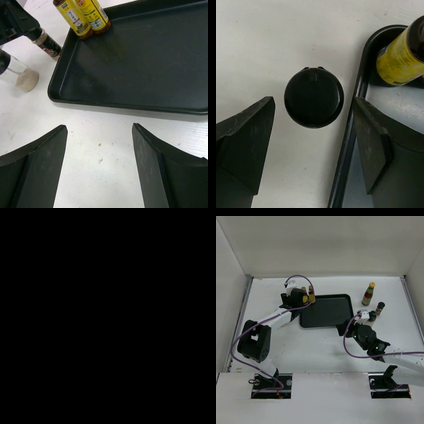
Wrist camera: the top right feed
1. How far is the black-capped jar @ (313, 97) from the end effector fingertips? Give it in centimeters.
Something like 0.4cm.
